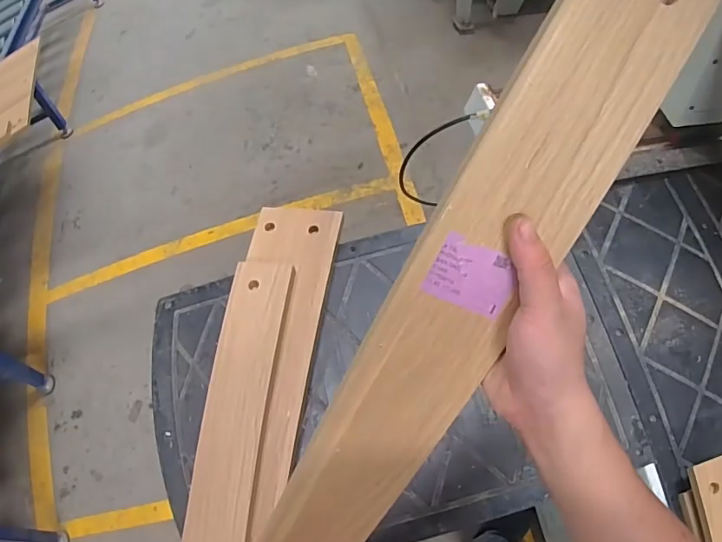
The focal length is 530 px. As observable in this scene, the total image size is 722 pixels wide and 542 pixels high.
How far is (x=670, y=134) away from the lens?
0.77 meters

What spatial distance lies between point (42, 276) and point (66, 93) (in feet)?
3.53

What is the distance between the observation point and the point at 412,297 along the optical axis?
1.011 feet

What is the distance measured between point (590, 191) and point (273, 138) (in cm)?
172.2

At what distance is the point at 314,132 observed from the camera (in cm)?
190.7

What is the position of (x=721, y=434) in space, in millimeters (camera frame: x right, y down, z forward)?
(455, 195, 538)

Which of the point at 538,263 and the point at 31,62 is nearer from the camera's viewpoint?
the point at 538,263

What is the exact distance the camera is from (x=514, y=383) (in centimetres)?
30.0

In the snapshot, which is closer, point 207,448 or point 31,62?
point 207,448

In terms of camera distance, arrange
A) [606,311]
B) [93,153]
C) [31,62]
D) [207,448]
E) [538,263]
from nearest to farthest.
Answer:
1. [538,263]
2. [207,448]
3. [606,311]
4. [31,62]
5. [93,153]

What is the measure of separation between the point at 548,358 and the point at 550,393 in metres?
0.02

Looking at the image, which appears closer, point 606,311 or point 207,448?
point 207,448

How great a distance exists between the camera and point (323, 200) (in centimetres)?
175.0

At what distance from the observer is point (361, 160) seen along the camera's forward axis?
183.7 centimetres

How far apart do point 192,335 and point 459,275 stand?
1.621 feet

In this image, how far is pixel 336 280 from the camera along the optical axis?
2.287 ft

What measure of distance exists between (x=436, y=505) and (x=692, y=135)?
0.74m

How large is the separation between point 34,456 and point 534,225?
1763 millimetres

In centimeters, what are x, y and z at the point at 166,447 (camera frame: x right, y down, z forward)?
(-25.5, 21.8, 62.7)

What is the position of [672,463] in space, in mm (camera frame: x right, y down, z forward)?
(378, 226, 536)

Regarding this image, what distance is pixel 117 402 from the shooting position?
4.851 ft

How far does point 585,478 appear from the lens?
0.28 m

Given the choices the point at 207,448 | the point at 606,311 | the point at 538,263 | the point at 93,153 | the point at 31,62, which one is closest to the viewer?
the point at 538,263
